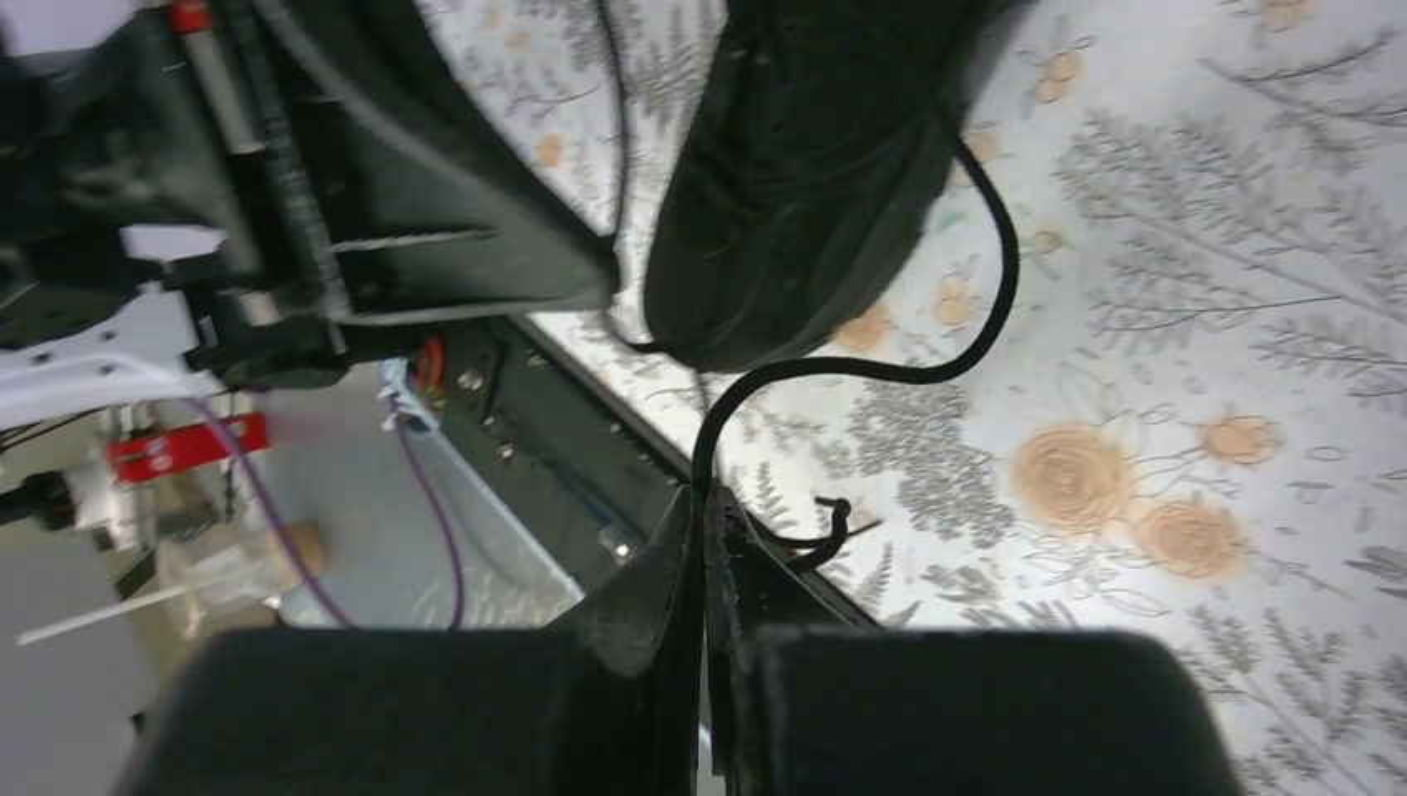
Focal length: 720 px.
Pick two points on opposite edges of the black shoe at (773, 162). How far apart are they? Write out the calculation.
Real span ≈ 9.1 cm
Endpoints: (688, 133), (924, 213)
Span in the image = sqrt((924 - 688)^2 + (213 - 133)^2) = 249 px
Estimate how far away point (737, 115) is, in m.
0.233
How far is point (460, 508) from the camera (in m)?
0.548
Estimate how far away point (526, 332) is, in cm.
46.3
